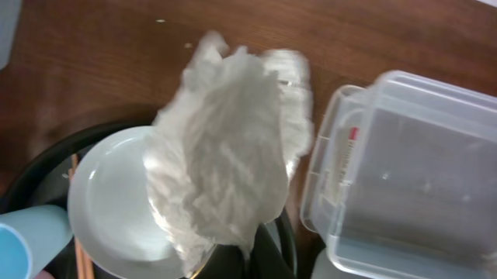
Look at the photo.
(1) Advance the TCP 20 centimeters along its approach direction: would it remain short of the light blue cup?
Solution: no
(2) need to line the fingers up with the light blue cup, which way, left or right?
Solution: I'd say left.
